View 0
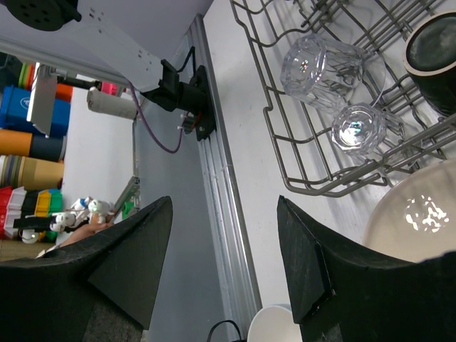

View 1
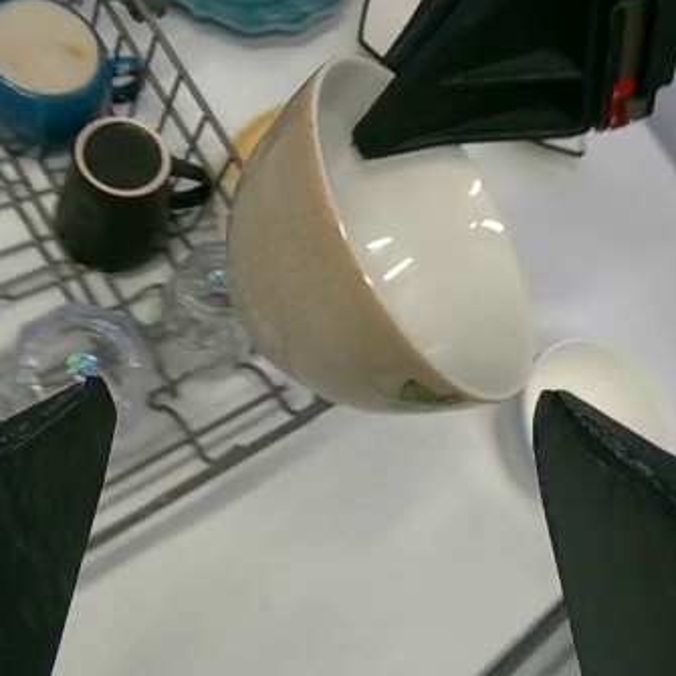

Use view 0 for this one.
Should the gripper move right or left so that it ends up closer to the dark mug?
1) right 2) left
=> 1)
